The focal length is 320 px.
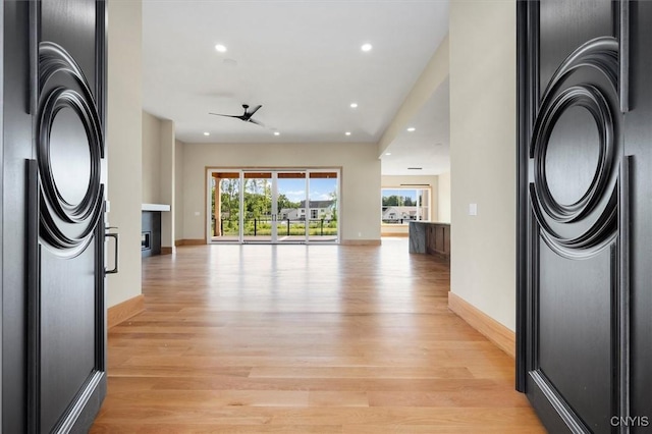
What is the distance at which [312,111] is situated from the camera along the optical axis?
7.33 meters

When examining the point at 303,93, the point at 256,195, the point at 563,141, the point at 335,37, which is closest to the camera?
the point at 563,141

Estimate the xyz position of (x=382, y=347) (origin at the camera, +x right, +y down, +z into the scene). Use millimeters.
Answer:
(374, 866, 2141)

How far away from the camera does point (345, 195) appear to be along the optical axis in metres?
10.4

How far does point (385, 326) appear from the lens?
2.56 metres

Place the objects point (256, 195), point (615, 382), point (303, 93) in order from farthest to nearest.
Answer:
point (256, 195) → point (303, 93) → point (615, 382)

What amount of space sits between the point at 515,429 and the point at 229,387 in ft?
4.32

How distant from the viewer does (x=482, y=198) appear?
243cm

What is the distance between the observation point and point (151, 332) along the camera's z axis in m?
2.42

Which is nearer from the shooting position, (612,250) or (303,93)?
(612,250)

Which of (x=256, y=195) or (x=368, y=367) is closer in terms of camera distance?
(x=368, y=367)

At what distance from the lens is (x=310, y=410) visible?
1461mm

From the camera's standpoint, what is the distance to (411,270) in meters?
5.28

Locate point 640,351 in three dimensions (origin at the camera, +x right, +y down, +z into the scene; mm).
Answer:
(782, 336, 805)

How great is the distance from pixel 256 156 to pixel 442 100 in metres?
6.71

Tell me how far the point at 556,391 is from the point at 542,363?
0.51 feet

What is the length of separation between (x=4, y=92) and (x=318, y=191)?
9891mm

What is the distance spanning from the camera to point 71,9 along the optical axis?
121cm

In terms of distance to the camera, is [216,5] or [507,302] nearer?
[507,302]

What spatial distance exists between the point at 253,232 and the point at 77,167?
9.64 metres

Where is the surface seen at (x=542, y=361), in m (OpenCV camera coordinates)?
(0.95, 0.63, 1.42)

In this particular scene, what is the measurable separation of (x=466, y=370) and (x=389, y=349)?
470mm

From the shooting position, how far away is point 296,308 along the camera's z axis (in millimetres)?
3074
